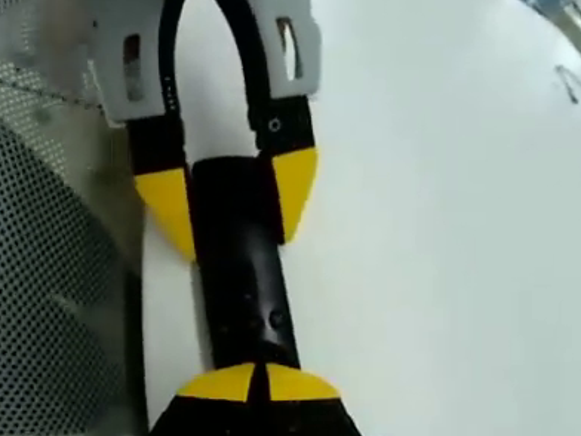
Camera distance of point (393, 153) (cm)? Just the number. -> 19.5
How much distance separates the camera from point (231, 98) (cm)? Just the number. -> 18.6
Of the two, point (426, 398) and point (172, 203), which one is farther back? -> point (426, 398)
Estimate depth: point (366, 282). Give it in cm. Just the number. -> 15.9
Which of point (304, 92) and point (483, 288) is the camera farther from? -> point (483, 288)
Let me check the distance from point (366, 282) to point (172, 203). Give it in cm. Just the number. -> 10.4
